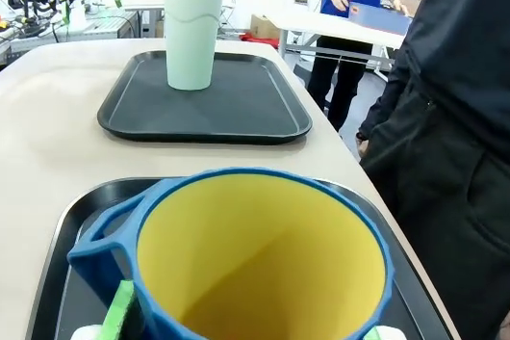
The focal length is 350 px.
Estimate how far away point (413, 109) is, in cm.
40.5
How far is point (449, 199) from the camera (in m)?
0.328
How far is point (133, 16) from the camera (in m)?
1.813
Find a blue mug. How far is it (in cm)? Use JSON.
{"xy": [262, 271], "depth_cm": 14.2}
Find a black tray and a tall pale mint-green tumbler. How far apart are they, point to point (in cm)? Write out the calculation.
Black tray: at (249, 105), depth ≈ 47.4 cm
Tall pale mint-green tumbler: at (193, 3), depth ≈ 41.2 cm
Difference across the image ≈ 14.9 cm
Depth difference = 47.4 - 41.2 = 6.2 cm
Straight-line distance = √(difference across the image² + depth difference²) = √(14.9² + 6.2²) = 16.1 cm
